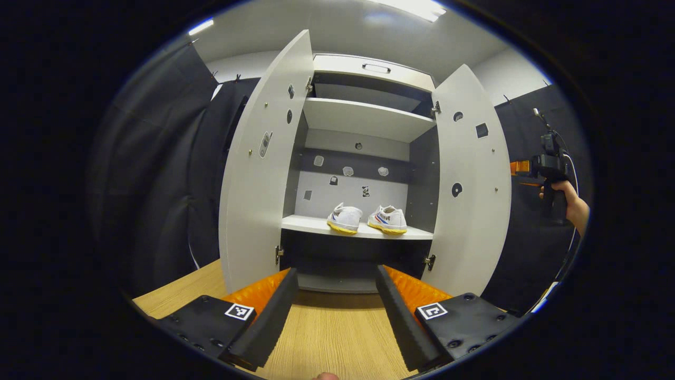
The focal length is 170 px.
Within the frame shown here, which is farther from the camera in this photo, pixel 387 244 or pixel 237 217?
pixel 387 244

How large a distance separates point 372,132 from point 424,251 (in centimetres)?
56.7

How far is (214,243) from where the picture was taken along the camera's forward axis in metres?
0.776

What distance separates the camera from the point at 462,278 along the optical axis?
26.7 cm

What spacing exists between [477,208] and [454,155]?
0.190 m

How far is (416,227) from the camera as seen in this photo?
22.61 inches

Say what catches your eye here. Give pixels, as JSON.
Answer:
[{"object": "wooden table", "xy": [327, 338]}]

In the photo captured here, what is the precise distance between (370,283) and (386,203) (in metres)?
0.397

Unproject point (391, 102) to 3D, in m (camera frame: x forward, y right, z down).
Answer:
(0.634, 0.245, -0.466)

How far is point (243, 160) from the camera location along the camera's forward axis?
0.208 meters

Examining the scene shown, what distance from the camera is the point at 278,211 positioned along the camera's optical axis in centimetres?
40.0

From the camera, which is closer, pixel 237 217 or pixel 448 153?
pixel 237 217

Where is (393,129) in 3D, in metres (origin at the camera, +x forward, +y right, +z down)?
(0.613, 0.229, -0.290)

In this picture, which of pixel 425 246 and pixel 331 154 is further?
pixel 331 154

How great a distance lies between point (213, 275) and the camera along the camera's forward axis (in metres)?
0.498

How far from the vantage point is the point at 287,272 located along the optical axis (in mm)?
136

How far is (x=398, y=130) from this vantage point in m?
0.609

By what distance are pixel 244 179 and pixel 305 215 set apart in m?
0.513
